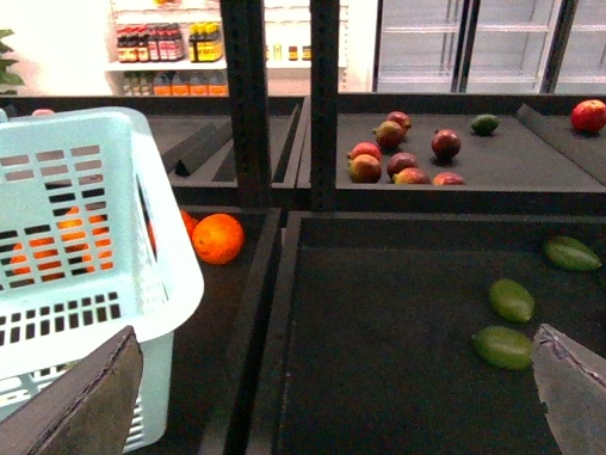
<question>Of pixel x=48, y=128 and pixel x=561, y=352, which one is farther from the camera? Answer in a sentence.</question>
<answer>Of the pair pixel x=561, y=352 and pixel x=48, y=128, the one farther out is pixel x=48, y=128.</answer>
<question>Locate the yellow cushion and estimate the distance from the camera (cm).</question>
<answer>I don't see the yellow cushion anywhere in the frame.</answer>
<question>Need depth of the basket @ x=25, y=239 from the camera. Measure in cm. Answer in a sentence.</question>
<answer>The photo places the basket @ x=25, y=239 at a depth of 45.4 cm.</answer>
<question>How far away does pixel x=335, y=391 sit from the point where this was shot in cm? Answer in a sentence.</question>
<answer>Along the camera's viewing axis, pixel x=335, y=391 is 62.6 cm out.</answer>
